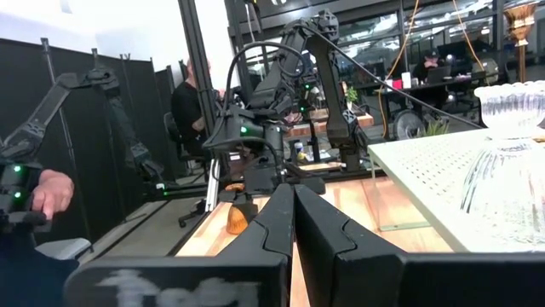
Along the viewing direction, how far away is pixel [302, 194], in metres? Tell me briefly. The photo places pixel [302, 194] at a depth of 0.09m.
Is pixel [123, 212] located more distant from the camera compared to pixel [129, 44]? (yes/no) no
Estimate the distance from the camera to pixel [484, 199]. Use metres. Tell me briefly. In this image, the depth of pixel [484, 199] is roughly 0.18m.
How much extra depth does pixel [410, 66] have over pixel [426, 189], in metres? Tell me briefly. The extra depth of pixel [410, 66] over pixel [426, 189] is 3.26m.
Please report the distance between the lens and pixel [501, 45]. Use metres. Tell me briefly. Along the camera's viewing axis, pixel [501, 45] is 3.27m out.
distance from pixel [501, 45] to pixel [129, 44], in metres? Tell me briefly. As the crow flies, pixel [501, 45] to pixel [129, 44] is 4.50m.
Determine the distance from pixel [123, 212] to pixel [426, 189]. Use metres. Tell me briefly. Taking depth into account, pixel [123, 212] and pixel [426, 189] are 3.10m apart.
